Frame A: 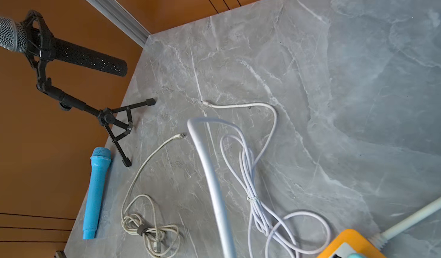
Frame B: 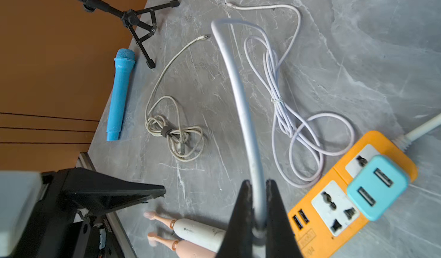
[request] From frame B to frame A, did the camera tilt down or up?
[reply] up
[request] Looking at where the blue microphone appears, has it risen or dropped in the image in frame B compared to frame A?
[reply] risen
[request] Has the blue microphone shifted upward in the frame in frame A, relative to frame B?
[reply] no
